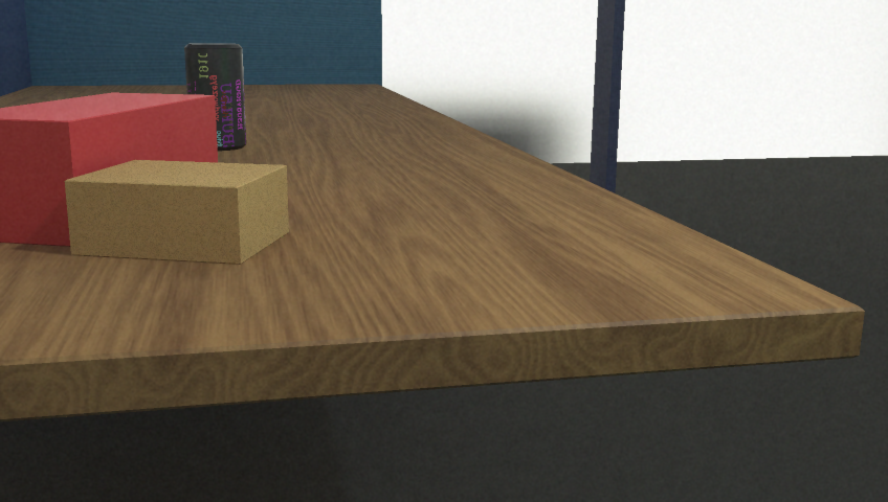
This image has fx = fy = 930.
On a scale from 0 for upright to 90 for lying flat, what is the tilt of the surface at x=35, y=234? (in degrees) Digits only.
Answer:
0
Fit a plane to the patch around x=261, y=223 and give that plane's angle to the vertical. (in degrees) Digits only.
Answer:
0
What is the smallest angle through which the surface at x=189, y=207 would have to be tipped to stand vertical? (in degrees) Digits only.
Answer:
0
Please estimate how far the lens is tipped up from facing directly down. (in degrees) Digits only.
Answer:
76
